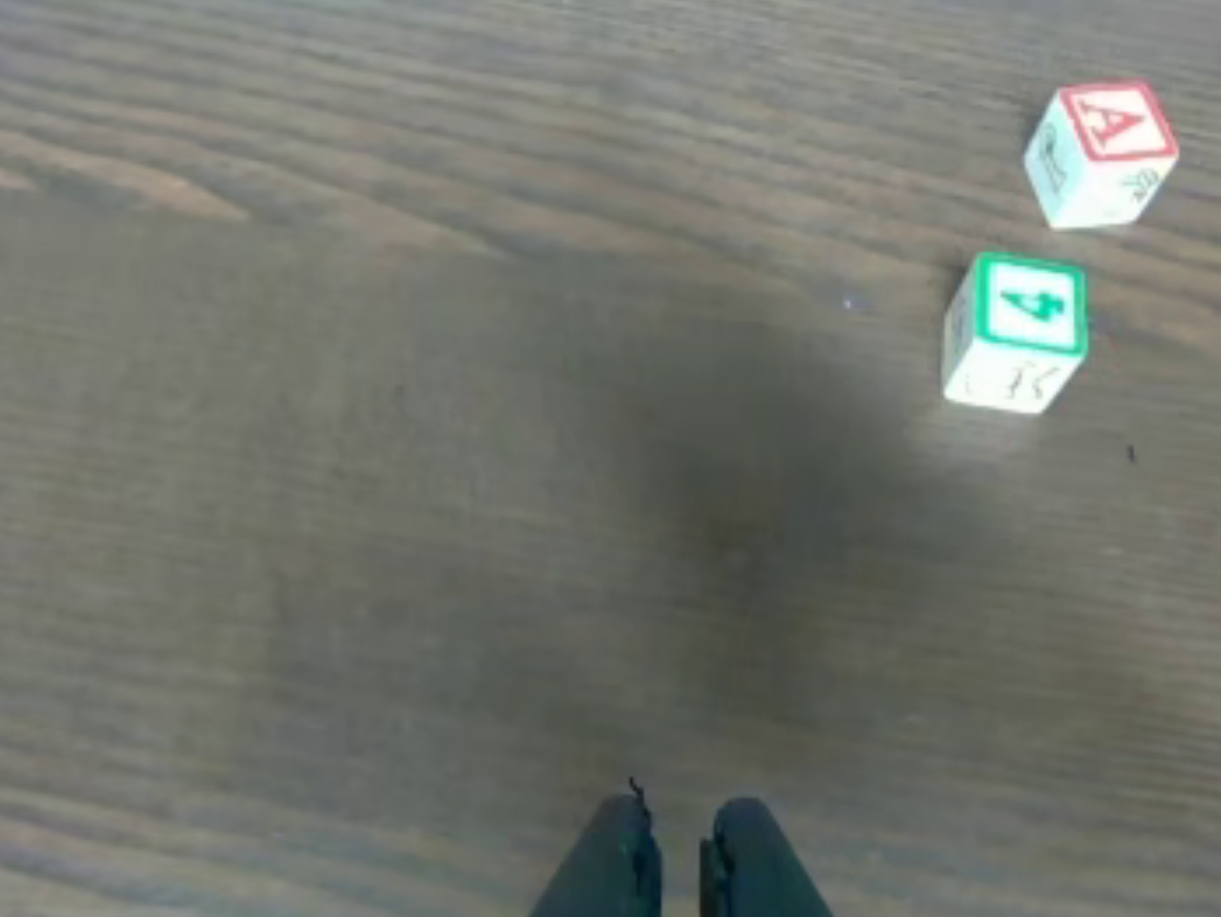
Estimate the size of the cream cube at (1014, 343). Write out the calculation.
True span ≈ 4.0 cm
Edges: (1004, 406), (1028, 261)
Apparent span = √((1028 − 1004)² + (406 − 261)²) = 147 px
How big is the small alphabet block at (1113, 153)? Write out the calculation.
True span ≈ 4.3 cm
Edges: (1026, 161), (1175, 148)
Apparent span = √((1175 − 1026)² + (161 − 148)²) = 150 px
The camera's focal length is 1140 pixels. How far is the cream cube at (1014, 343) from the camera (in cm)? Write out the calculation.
Distance from the camera = focal length × true span ÷ apparent span = 1140 × 4.0 ÷ 147 = 31.0 cm
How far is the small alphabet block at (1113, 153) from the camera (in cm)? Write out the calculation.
Distance from the camera = focal length × true span ÷ apparent span = 1140 × 4.3 ÷ 150 = 32.7 cm
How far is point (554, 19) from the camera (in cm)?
37.1
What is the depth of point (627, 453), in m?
0.302
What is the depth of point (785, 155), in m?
0.355
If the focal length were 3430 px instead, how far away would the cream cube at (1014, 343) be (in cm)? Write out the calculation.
Distance from the camera = focal length × true span ÷ apparent span = 3430 × 4.0 ÷ 147 = 93.3 cm
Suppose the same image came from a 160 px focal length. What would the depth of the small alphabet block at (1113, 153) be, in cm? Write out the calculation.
Distance from the camera = focal length × true span ÷ apparent span = 160 × 4.3 ÷ 150 = 4.6 cm
